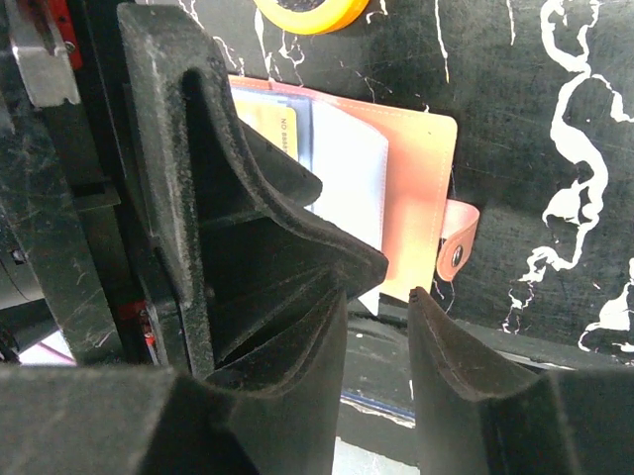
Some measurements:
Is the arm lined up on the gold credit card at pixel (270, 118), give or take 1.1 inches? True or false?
False.

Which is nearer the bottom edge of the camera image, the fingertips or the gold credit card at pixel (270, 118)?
The fingertips.

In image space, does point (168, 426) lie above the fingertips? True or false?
False.

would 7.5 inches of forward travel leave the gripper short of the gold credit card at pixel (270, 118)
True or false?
False.

